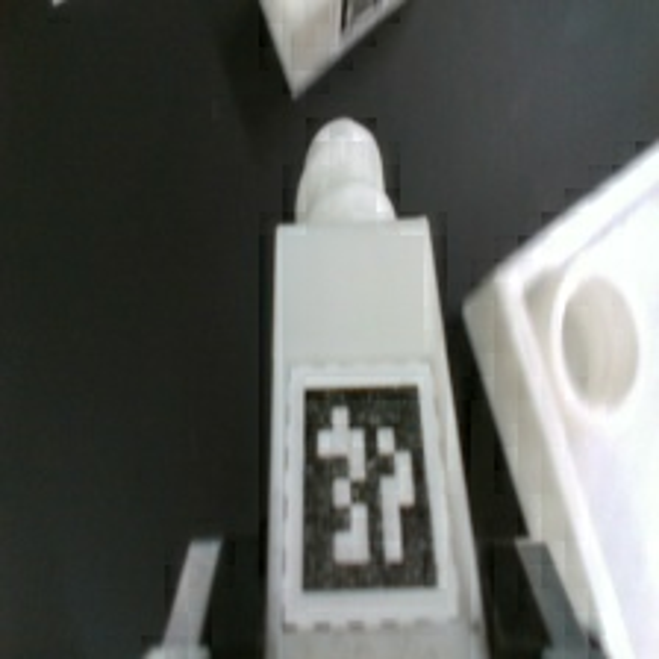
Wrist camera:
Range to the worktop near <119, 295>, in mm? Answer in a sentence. From where the picture was taken, the worktop near <119, 295> is about 167 mm away.
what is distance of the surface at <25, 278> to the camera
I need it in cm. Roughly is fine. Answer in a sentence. The depth of the surface at <25, 278> is 17 cm.
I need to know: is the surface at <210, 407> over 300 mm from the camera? No
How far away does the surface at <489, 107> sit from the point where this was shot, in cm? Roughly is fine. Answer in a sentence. The camera sees the surface at <489, 107> at a depth of 18 cm.
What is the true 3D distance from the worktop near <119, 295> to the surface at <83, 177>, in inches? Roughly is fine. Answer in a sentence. The vector from the worktop near <119, 295> to the surface at <83, 177> has a length of 1 in.
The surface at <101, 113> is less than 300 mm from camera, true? Yes
